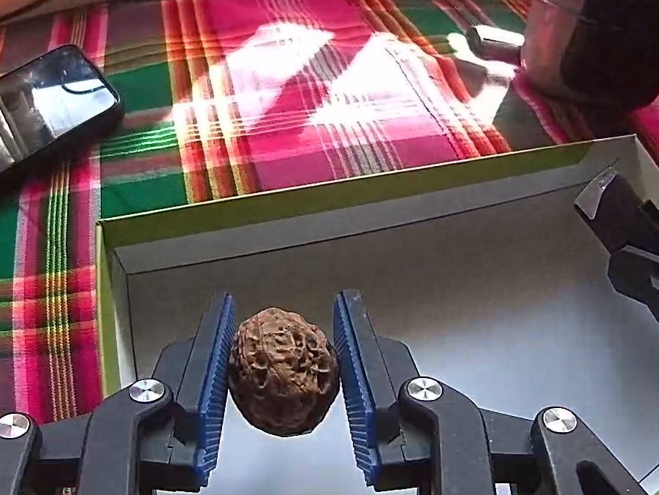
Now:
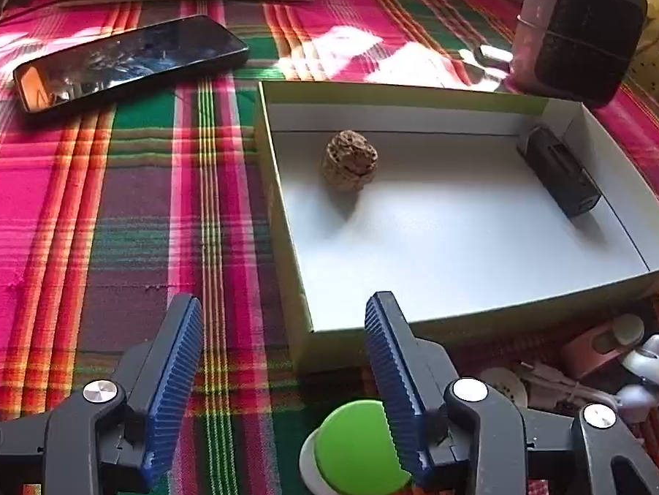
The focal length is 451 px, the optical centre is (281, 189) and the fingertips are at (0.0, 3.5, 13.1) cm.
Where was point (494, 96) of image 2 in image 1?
[512, 154]
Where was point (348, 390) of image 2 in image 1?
out of view
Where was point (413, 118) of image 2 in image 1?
[379, 213]
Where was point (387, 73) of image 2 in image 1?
[341, 104]
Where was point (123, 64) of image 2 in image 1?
out of view
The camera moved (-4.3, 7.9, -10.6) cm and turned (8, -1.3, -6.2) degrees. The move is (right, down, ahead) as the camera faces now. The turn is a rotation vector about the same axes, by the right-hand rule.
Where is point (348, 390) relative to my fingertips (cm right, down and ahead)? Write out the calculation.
In image 1: out of view, so can't triangulate
Estimated depth: about 16.1 cm
Right of the camera: about 2.6 cm
Down from the camera: about 7.8 cm
Offset = (right, down, depth) - fingertips = (2.6, 7.8, 16.1) - (0.0, 3.5, 13.1) = (2.6, 4.3, 3.0) cm
Between the fingers? no
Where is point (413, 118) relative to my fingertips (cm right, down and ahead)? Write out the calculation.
In image 1: (379, 213)
Lens distortion: small
Corrected for the turn = (379, 213) rotated by (-8, 1.3, 6.2) degrees = (385, 289)
Shift in y = 289 - 118 = 171 px
Pixels from centre = 289 - 189 = 100 px
Depth = (focal length * move down - pixels from centre * move ahead) / shift = (451 * 7.9 - 100 * (-10.6)) / 171 = (3562.9 - (-1060)) / 171 = 4622.9 / 171 = 27.0 cm
Right of the camera: about 8.2 cm
Down from the camera: about -4.4 cm
Offset = (right, down, depth) - fingertips = (8.2, -4.4, 27.0) - (0.0, 3.5, 13.1) = (8.2, -7.9, 13.9) cm
Between the fingers? no
